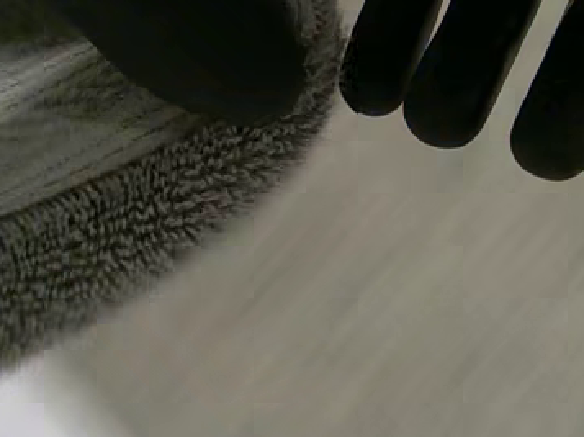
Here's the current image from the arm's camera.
How far is the spot at (x=460, y=408) to the spot at (x=514, y=285) in meters?
Answer: Looks like 0.107 m.
Find the distance between the spot at (x=300, y=406) and the camera. (Unit: meters)
Answer: The camera is 0.562 m from the spot at (x=300, y=406).
Depth to the spot at (x=336, y=238), please. (Unit: meters)
Answer: Somewhere near 0.560 m.
Quick one: depth of the spot at (x=514, y=285) in meters?
Answer: 0.509 m, roughly.
So which is further, the spot at (x=460, y=408) or the spot at (x=118, y=321)?
Answer: Probably the spot at (x=118, y=321).
Depth reading at the spot at (x=327, y=154) in meters?
Answer: 0.567 m.
